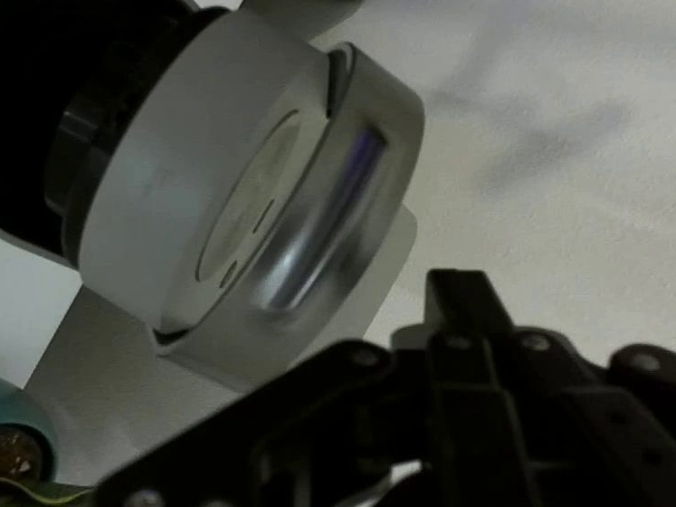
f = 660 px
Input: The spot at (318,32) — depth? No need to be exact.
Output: 910 mm.
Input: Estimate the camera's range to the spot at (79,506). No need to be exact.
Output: 473 mm.
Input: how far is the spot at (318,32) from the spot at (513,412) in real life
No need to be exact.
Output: 876 mm.
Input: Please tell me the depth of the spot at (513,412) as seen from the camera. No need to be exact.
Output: 100 mm.
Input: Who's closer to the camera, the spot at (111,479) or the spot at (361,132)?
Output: The spot at (111,479).
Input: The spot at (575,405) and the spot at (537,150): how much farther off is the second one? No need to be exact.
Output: 610 mm.
